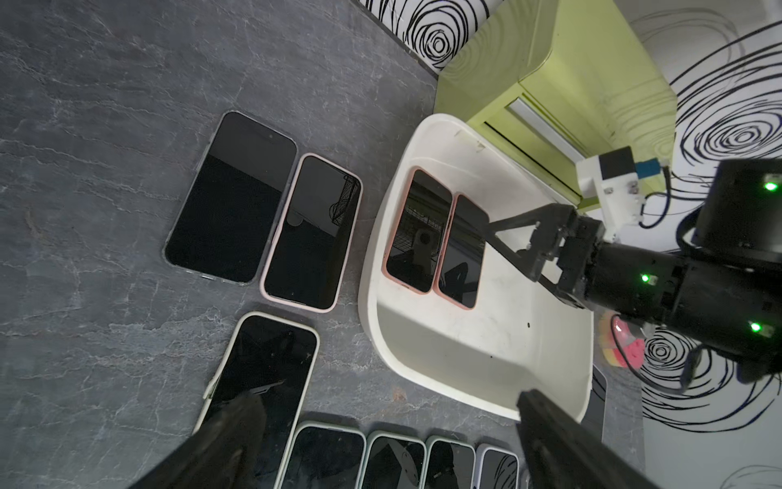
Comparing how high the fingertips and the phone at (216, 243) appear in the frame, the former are lower.
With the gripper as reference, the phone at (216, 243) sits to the left.
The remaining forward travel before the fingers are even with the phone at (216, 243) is 15.4 centimetres.
